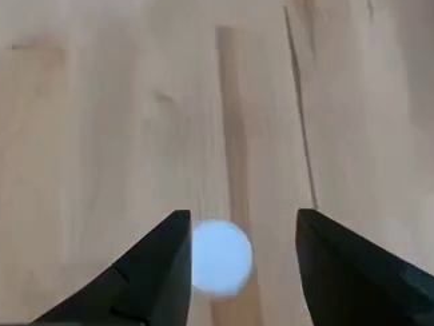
the pinkish bottle at pixel (x=221, y=254) z distance from camera = 161 millimetres.
range to the bench at pixel (x=55, y=122) = 236 millimetres.
the point at (x=217, y=145) z distance from camera = 237 millimetres.
the point at (x=265, y=220) range from camera = 225 millimetres.
range to the point at (x=106, y=172) = 229 millimetres.
the point at (x=254, y=288) camera distance = 214 millimetres.
viewer distance to the point at (x=364, y=25) = 269 millimetres.
3D distance between the bench at pixel (x=55, y=122) and the point at (x=217, y=145) = 89 millimetres.
